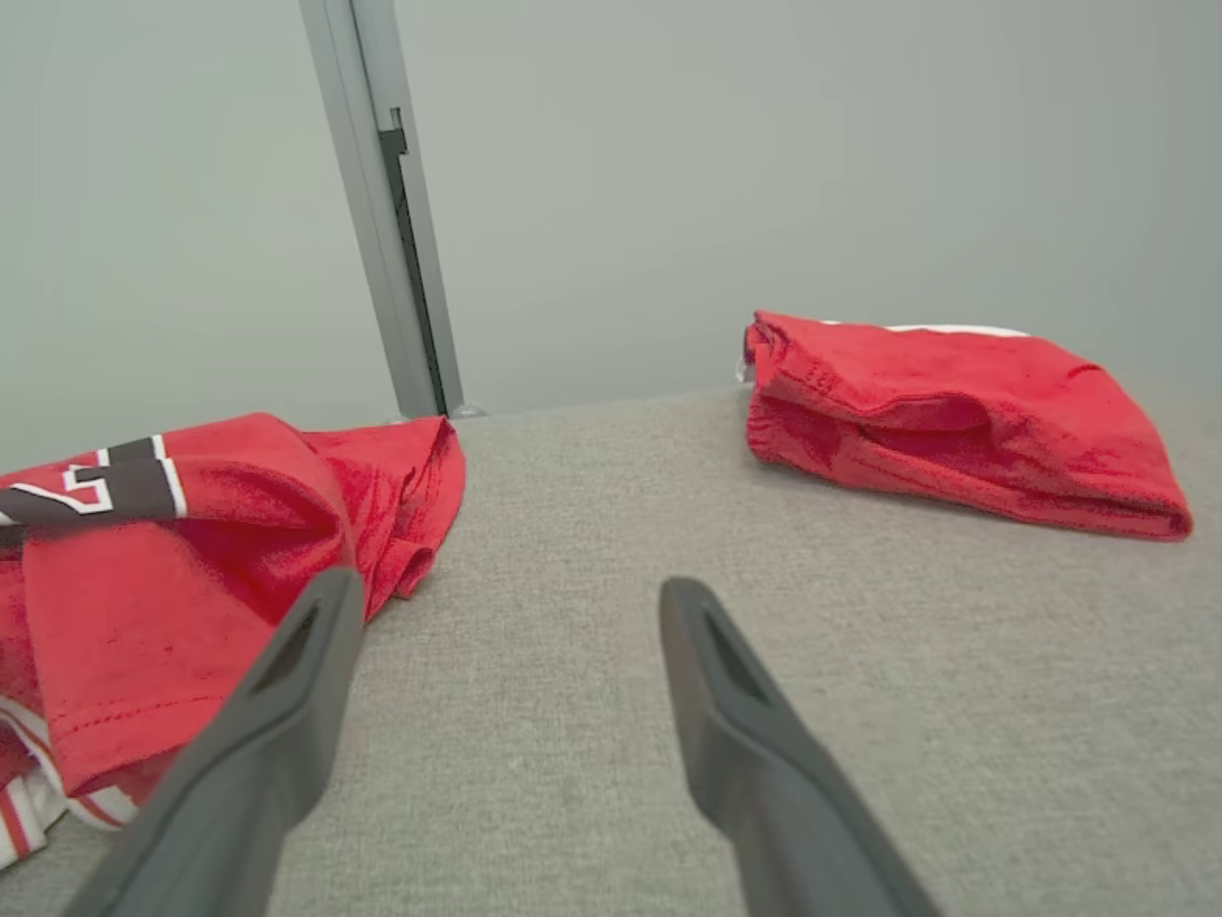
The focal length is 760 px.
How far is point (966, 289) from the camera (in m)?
0.643
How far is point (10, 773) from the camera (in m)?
0.204
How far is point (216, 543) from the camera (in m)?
0.225
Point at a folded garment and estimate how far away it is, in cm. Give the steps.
Pixel: (958, 411)
Edges: (753, 390), (1164, 448)
Apparent size = sqrt((1164 - 753)**2 + (448 - 390)**2) = 415 px
True size ~ 14.2 cm
Distance = focal length * true size / apparent size = 760 * 14.2 / 415 = 26.0 cm
